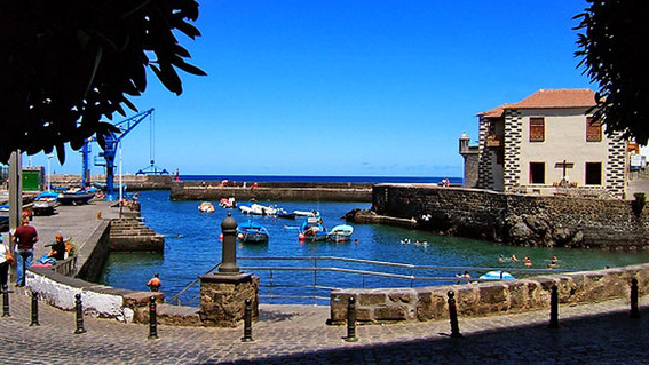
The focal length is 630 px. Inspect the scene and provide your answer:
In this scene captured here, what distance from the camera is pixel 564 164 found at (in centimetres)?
4804

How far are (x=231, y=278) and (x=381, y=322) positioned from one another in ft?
8.93

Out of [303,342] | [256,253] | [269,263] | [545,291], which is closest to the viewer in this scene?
[303,342]

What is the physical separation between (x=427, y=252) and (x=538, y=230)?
8365 millimetres

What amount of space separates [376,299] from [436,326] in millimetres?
1116

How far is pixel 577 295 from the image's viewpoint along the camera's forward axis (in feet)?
39.6

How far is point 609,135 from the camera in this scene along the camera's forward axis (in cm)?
1069

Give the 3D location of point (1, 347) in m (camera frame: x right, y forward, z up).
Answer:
(-5.03, 9.74, -2.57)

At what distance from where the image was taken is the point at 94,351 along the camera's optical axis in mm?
9439

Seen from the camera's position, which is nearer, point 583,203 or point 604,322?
point 604,322

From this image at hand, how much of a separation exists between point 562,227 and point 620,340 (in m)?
35.4

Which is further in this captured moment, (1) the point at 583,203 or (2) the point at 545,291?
(1) the point at 583,203

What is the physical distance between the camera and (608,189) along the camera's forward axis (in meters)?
46.7

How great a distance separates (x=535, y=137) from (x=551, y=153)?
1.71m

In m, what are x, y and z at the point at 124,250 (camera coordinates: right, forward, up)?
(-12.14, 38.01, -4.09)

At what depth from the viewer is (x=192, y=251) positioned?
136ft

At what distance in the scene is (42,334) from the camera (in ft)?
35.3

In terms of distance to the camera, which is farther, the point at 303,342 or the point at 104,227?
the point at 104,227

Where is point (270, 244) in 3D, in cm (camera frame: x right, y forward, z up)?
(-408, 4765, -469)

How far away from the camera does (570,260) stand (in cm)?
3758

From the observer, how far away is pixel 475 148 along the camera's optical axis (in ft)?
234

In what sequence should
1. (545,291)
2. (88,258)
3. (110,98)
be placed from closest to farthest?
(110,98), (545,291), (88,258)

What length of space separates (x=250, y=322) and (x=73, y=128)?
603 centimetres
